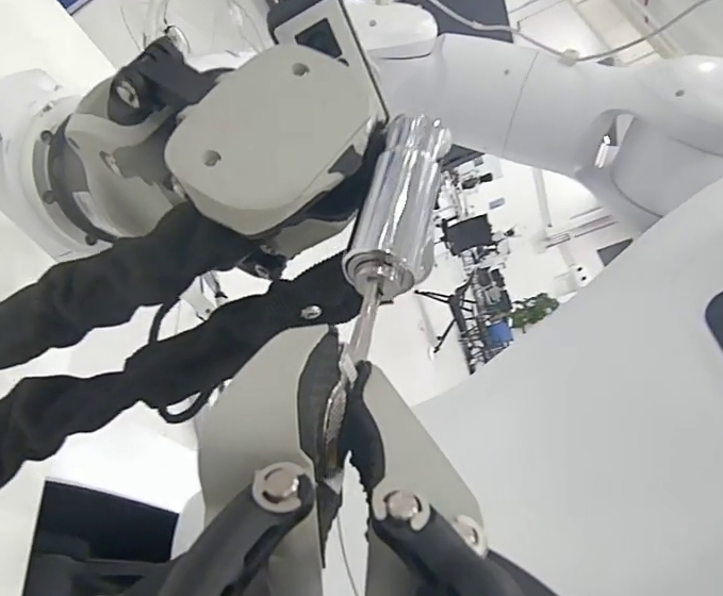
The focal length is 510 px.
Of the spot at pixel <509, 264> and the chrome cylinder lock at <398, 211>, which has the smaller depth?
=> the chrome cylinder lock at <398, 211>
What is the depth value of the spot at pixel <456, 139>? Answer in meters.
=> 0.488 meters
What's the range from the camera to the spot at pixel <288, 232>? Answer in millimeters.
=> 146 millimeters
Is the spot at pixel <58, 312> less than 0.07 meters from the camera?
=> no
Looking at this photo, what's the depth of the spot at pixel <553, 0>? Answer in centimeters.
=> 661.2 centimeters
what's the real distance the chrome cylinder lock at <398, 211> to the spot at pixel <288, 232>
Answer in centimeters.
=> 3.6 centimeters
